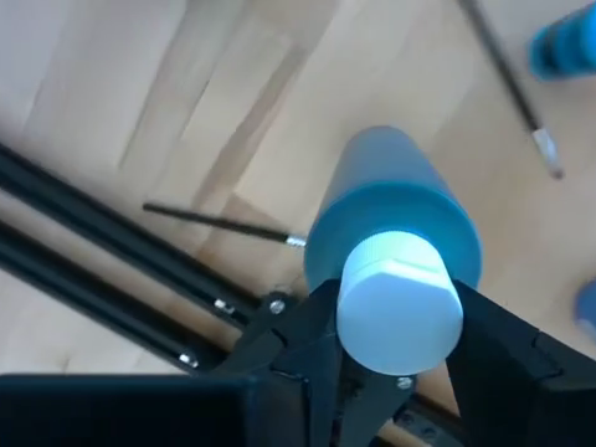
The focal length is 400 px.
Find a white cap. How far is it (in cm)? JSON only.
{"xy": [400, 308], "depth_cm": 8.2}
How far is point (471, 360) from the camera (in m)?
0.082
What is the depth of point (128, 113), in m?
0.264
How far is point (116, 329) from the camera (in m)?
0.288
